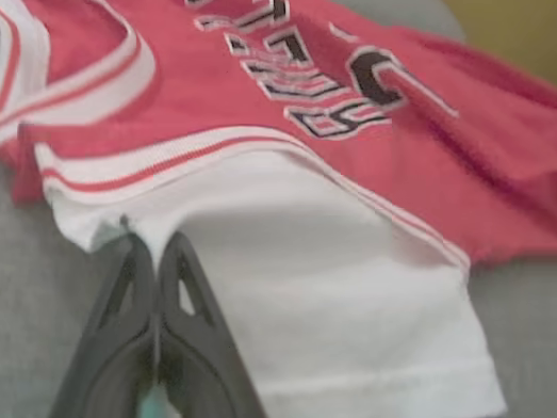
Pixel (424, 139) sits 299 mm from the camera.
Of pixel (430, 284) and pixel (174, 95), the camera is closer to pixel (430, 284).
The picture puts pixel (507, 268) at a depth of 266 mm.
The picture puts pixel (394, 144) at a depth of 276 mm.
